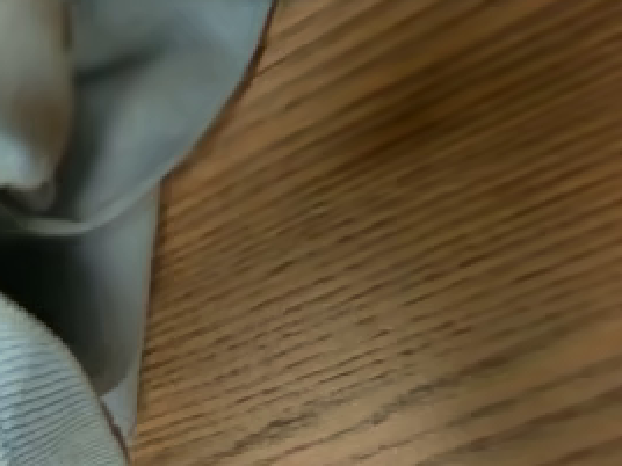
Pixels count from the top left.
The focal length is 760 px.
Which one is more distant from the lens: pixel (333, 3) or pixel (330, 353)? Answer: pixel (330, 353)
Give me the range from the camera to pixel (147, 144). Roughly is fine. Answer: 14 cm
how far away is pixel (604, 293) from the camera in this shot
Roughly is fine. Answer: 15 cm
Could you check if pixel (302, 335) is closer to the camera than 20 cm? Answer: yes
From the camera, how far is pixel (400, 140)? Roughly is fine. Answer: 14 cm
Depth to pixel (384, 154), please. Roughly is fine. Answer: 14 cm
Let me check the distance from pixel (147, 144) to pixel (604, 293). Roughly is fine. Answer: 9 cm
